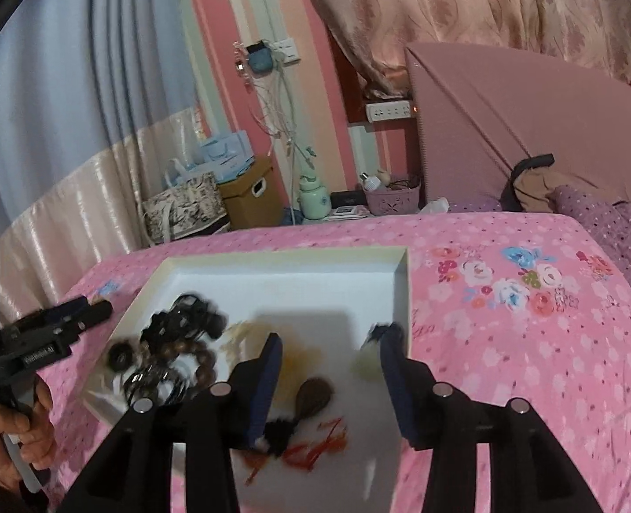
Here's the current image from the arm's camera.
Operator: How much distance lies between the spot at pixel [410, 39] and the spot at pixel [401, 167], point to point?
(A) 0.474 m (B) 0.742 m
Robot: A
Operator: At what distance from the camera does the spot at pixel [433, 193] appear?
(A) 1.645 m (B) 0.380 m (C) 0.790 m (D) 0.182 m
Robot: C
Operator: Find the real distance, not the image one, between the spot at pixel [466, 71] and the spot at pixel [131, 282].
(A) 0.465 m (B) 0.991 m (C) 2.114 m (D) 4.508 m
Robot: B
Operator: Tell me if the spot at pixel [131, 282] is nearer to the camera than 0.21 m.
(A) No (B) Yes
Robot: A
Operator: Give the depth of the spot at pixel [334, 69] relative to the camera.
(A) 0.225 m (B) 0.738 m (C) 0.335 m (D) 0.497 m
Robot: B
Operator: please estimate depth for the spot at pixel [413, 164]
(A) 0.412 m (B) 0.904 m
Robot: B
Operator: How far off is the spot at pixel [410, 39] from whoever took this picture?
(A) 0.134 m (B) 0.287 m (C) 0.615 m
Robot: C
